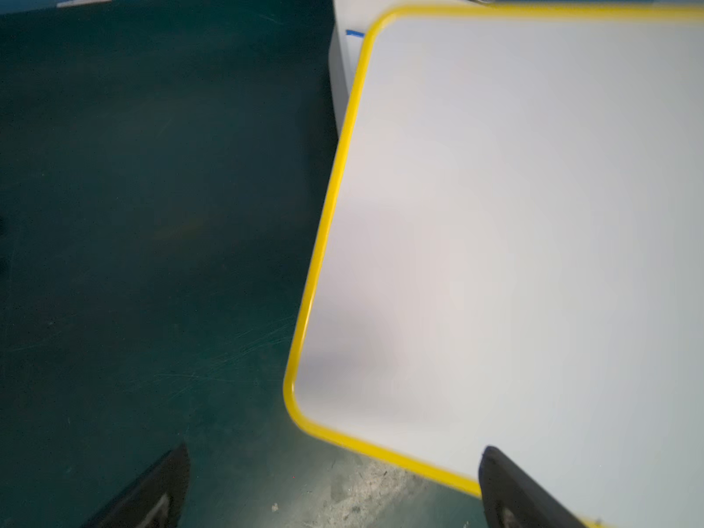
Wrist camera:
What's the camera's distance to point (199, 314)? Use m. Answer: about 0.236 m
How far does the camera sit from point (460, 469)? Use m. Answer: about 0.142 m
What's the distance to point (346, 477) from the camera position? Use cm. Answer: about 24.7 cm
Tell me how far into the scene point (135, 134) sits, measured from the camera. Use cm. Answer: about 25.3 cm
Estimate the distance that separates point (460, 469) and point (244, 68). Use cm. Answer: about 36.7 cm
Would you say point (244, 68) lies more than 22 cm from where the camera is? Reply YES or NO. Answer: YES
